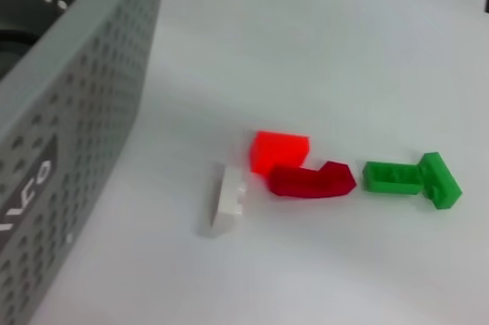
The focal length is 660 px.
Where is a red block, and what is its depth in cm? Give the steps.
Position in the image: (272, 150)
Edges: (249, 152), (304, 158)
Apparent size = sqrt((304 - 249)^2 + (158 - 152)^2) = 55 px
Physical size: about 3.1 cm
Depth = focal length * physical size / apparent size = 660 * 3.1 / 55 = 37.2 cm
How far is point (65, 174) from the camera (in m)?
0.242
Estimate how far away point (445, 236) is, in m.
0.367
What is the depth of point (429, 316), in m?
0.330
